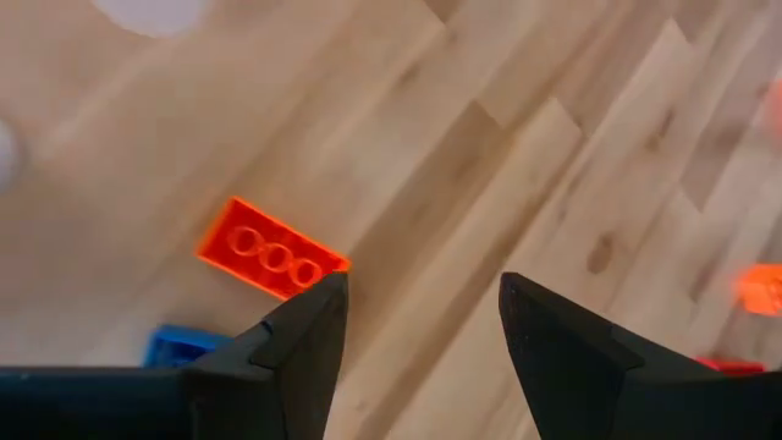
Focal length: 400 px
Question: How much up or down, in tool terms, separates the jaws' aim from the blue block at <180, 344>? Measure in centimeters. No need to be exact. Just the number. Use signs: + is up.
Answer: -5

Question: Is the orange block at <257, 248> leftward or rightward of the gripper?
Answer: left

Question: Is the blue block at <180, 344> to your left, gripper-wise? Return a boolean.
Answer: True

